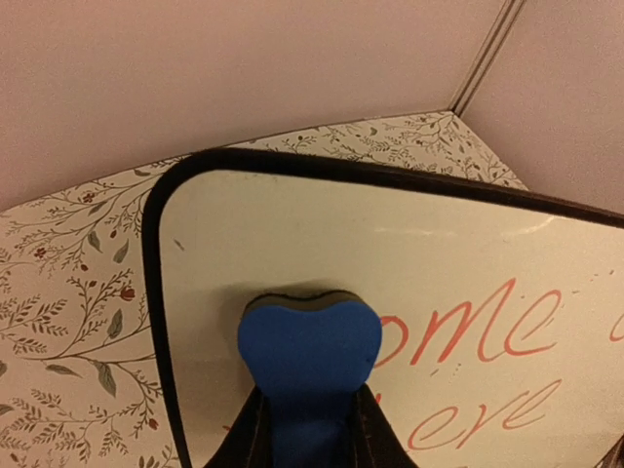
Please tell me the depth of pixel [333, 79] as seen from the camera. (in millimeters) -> 475 mm
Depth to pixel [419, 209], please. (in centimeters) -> 9.0 cm
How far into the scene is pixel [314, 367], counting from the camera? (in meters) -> 0.081 m
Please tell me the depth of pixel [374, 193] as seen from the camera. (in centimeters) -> 8.8 cm
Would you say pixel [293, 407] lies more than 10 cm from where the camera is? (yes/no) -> no
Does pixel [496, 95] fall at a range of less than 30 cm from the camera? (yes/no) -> no
